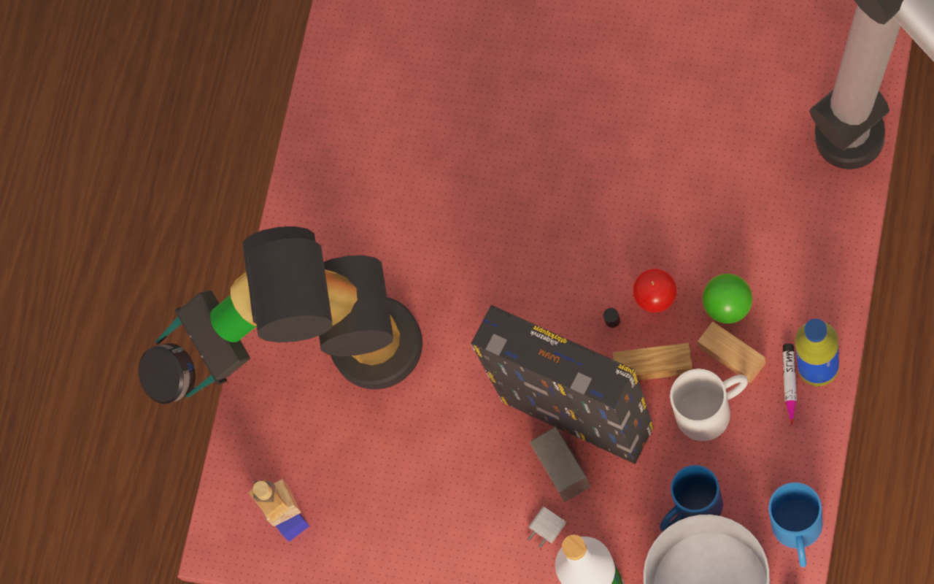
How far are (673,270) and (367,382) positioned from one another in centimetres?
47.3

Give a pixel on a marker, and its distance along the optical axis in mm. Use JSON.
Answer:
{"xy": [789, 379], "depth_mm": 3400}

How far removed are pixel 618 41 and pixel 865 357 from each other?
1027 mm

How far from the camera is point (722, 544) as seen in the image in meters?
3.354

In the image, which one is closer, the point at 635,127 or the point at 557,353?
the point at 557,353

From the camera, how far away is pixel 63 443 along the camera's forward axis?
456.7cm

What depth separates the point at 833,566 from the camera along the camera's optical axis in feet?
13.983

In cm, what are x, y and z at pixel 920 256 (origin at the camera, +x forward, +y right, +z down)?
(441.4, 83.2, -6.5)

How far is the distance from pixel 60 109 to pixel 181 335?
55.4cm

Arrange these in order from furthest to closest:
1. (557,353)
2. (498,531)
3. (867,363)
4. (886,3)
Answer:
(867,363)
(498,531)
(557,353)
(886,3)

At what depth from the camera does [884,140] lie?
3.488m

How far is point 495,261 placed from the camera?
3.543 metres

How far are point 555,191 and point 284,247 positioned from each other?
0.515 metres

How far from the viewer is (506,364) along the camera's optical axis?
320.9 cm

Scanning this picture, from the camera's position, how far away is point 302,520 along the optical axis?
3.424 meters

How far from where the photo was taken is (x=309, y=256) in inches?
127.20

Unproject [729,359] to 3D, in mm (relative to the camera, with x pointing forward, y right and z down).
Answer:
(3406, 371, 96)

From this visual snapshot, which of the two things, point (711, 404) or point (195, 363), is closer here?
point (711, 404)
